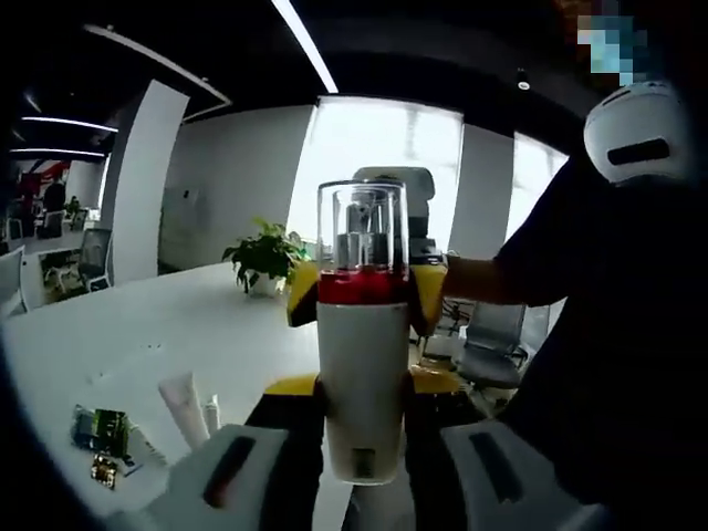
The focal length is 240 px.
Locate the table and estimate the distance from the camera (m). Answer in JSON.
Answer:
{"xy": [166, 332], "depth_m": 0.521}

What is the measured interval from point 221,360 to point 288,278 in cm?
64.4

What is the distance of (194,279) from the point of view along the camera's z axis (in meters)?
1.019

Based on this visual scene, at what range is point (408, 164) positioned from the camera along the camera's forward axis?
2.346m

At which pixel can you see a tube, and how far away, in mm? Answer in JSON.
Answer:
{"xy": [183, 407], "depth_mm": 198}

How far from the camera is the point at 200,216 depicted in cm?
269.9

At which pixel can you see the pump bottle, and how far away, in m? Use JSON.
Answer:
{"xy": [363, 376], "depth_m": 0.087}

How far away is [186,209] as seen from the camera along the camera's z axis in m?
2.695

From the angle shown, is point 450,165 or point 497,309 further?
point 450,165

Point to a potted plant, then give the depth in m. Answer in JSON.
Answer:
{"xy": [260, 257], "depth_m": 0.988}

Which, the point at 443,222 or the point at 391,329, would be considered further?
the point at 443,222

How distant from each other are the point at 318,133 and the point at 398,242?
2.890 m

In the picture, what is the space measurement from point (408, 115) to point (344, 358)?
2850 millimetres

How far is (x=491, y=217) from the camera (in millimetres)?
2210

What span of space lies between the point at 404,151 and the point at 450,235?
1054mm

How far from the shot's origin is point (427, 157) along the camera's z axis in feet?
7.538

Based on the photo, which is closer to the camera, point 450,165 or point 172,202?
point 450,165

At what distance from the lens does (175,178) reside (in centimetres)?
270.1

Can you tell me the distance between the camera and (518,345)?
1445mm

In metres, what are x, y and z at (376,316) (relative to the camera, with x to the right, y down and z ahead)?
(0.007, 0.019, 0.084)

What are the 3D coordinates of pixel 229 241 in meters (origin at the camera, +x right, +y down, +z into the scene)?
(-1.671, -0.311, 2.683)
